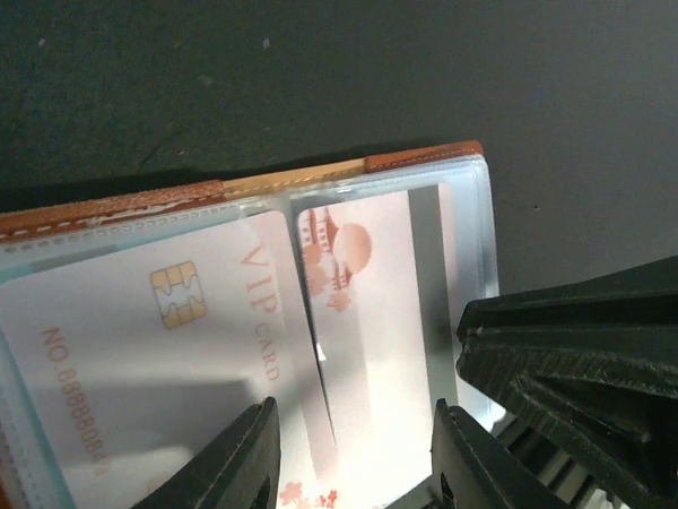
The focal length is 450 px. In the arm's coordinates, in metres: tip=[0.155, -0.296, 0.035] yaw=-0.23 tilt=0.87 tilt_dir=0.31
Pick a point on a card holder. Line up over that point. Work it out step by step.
Card holder: at (48, 238)
Where the gripper would land: (309, 409)
Offset right in the image ≈ -0.052 m
Offset up in the image ≈ 0.040 m
Image right, in the arm's axes = (cos(yaw), sin(yaw)) = (cos(-0.23), sin(-0.23)) = (0.974, -0.228)
Image up, in the arm's axes = (-sin(yaw), cos(yaw)) = (0.228, 0.974)
Move = offset right · image right + offset up · image up = -0.052 · (0.974, -0.228) + 0.040 · (0.228, 0.974) = (-0.042, 0.051) m
Goal = tip + move = (0.155, -0.296) + (-0.042, 0.051) = (0.113, -0.245) m
Distance to move = √((-0.042)² + 0.051²) = 0.066 m
Lined up already (within 0.02 m)? 0.066 ≥ 0.02, so no
